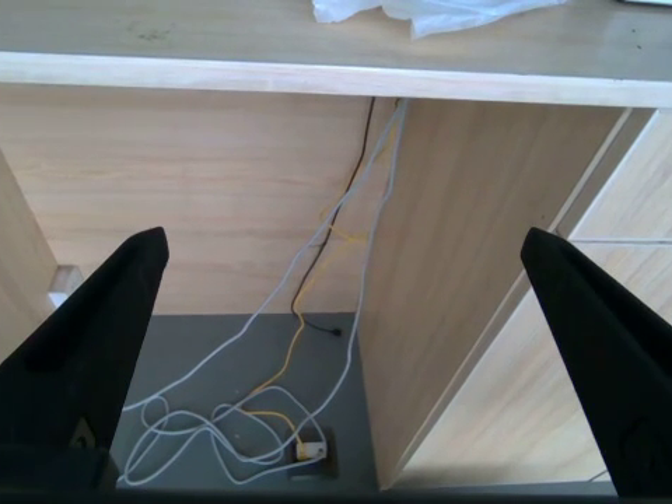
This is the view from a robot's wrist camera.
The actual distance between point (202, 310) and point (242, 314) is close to 0.110 m.
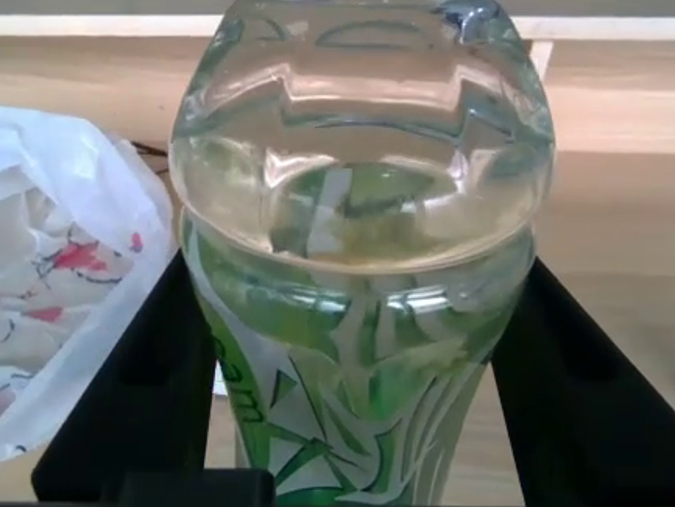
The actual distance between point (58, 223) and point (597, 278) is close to 0.499 m.
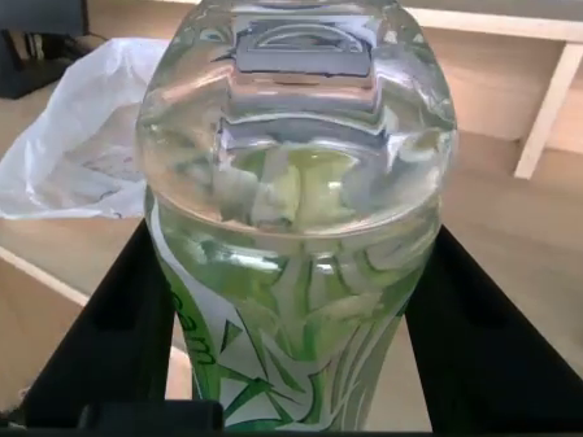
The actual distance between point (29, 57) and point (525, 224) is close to 0.991 m.
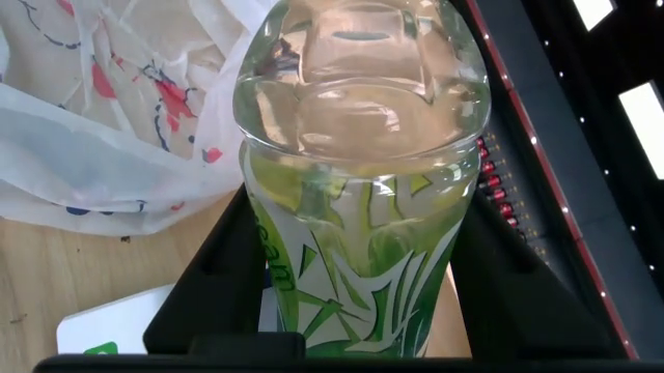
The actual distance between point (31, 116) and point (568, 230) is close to 2.465 m.
